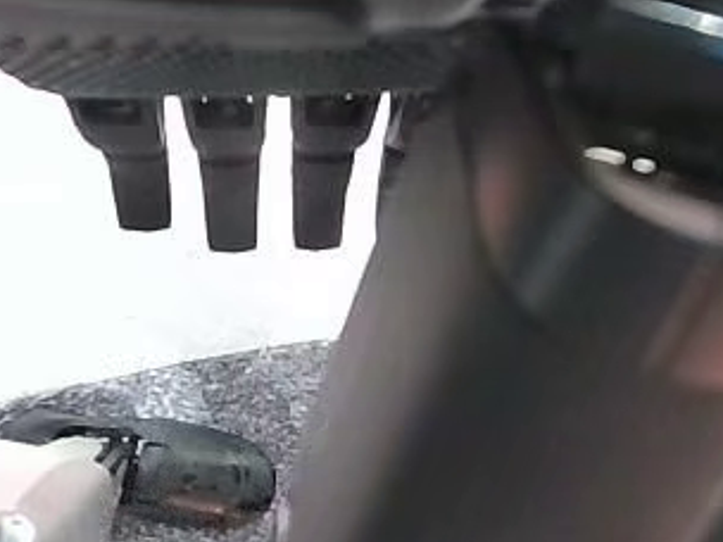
Input: What distance separates the point at (x=624, y=410) from the point at (x=541, y=348), in cm? Round it.
Output: 1 centimetre
Input: What distance separates the point at (x=341, y=155) from the point at (x=545, y=160), in cm? Round it.
Output: 10 centimetres
Input: What distance separates the point at (x=381, y=305) from the point at (x=529, y=246), in cm? Round it.
Output: 2 centimetres
Input: Range to the point at (x=541, y=348), in cm? Round it.
Output: 6 centimetres
Input: the depth at the point at (x=381, y=305), in cm? Round it.
Output: 8 centimetres
Input: distance from camera to the point at (x=545, y=160), in cm? Round it.
Output: 6 centimetres
Input: For this photo, is the point at (x=341, y=155) or the point at (x=483, y=376) closer to the camera?
Output: the point at (x=483, y=376)
